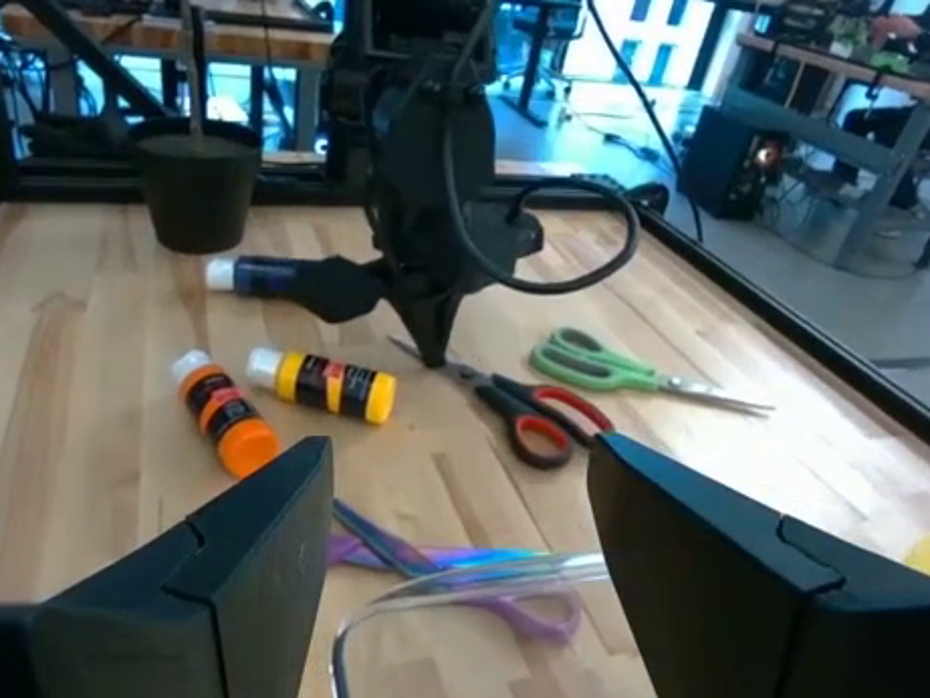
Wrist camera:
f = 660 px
For the green-handled scissors at pixel <571, 356>, the stationary target, which direction must the yellow paint bottle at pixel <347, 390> be moved horizontally in the image? Right
Quick one: in the image, is the green-handled scissors at pixel <571, 356> right of the purple scissors at pixel <392, 555> or left of it? Right
Is the yellow paint bottle wider than what fits between fingers that open to 6.9 cm? No
Image-space vertical direction of the yellow paint bottle relative to the purple scissors at pixel <392, 555>: up or down? Up
Vertically in the image, from the purple scissors at pixel <392, 555> to the green-handled scissors at pixel <571, 356>: up or down? Up
Okay, so there's the green-handled scissors at pixel <571, 356>. Is the purple scissors at pixel <392, 555> closer to the camera than that, or farther? Closer
